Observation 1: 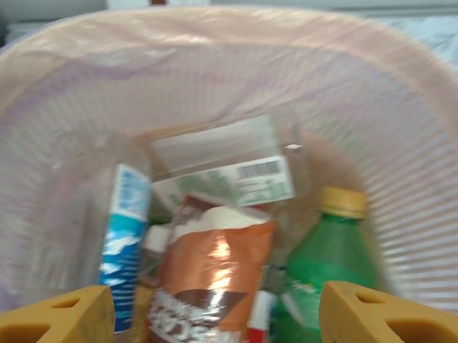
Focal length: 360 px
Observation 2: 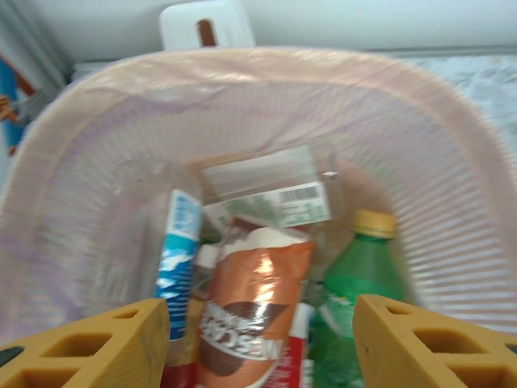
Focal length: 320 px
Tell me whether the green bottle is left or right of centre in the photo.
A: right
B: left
A
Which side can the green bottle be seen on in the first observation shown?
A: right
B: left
A
